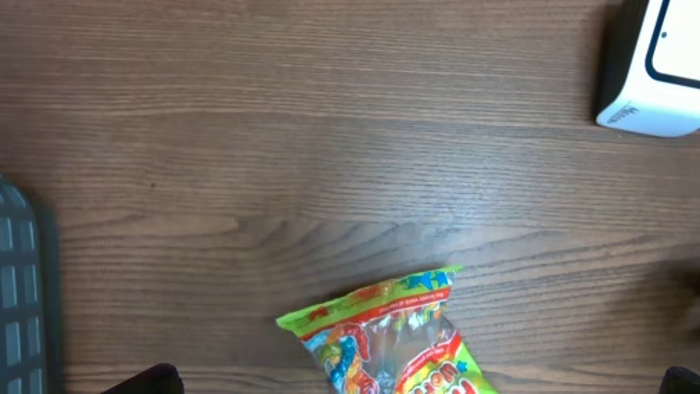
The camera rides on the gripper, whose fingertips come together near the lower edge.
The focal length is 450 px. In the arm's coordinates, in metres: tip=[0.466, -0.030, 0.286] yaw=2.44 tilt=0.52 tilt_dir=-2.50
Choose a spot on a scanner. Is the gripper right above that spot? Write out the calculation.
Scanner: at (675, 50)
Where the gripper would land: (370, 292)
Gap right in the image ~ 0.231 m
Gap up in the image ~ 0.187 m
Image right, in the arm's axes = (cos(yaw), sin(yaw)) = (cos(2.44), sin(2.44)) = (-0.764, 0.645)
Image up, in the arm's axes = (-sin(yaw), cos(yaw)) = (-0.645, -0.764)
Move = gap right * image right + gap up * image up = 0.231 * (-0.764, 0.645) + 0.187 * (-0.645, -0.764) = (-0.297, 0.006) m
New position = tip + move = (0.466, -0.030) + (-0.297, 0.006) = (0.169, -0.024) m
Distance to move = sqrt((-0.297)**2 + 0.006**2) = 0.297 m
Lined up (within 0.02 m)? 0.297 >= 0.02, so no
